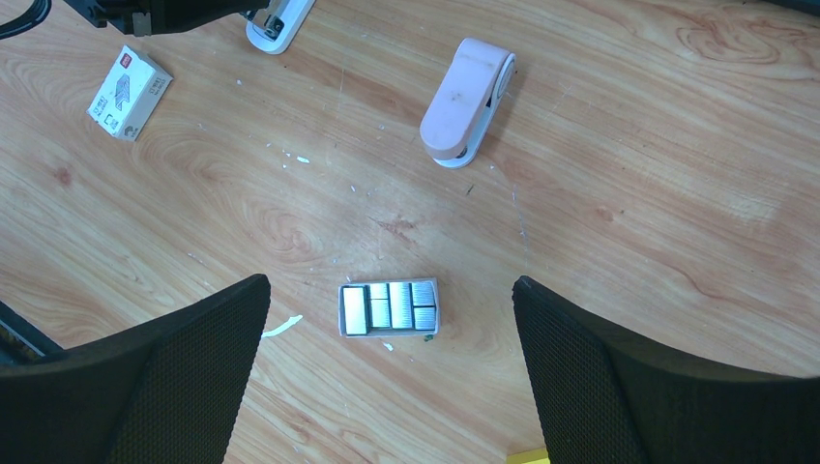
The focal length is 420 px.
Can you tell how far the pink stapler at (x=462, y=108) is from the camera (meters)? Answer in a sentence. The range from the camera to the pink stapler at (x=462, y=108) is 0.197 m.
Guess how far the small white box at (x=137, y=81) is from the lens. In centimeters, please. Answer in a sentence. Relative to the camera, the small white box at (x=137, y=81) sits at a depth of 27.0 cm.
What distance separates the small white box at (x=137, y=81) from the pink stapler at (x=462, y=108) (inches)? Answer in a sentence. From the small white box at (x=137, y=81) to the pink stapler at (x=462, y=108) it is 8.6 in.
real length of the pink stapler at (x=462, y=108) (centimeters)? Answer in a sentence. Taking its longest dimension, the pink stapler at (x=462, y=108) measures about 6.2 cm.
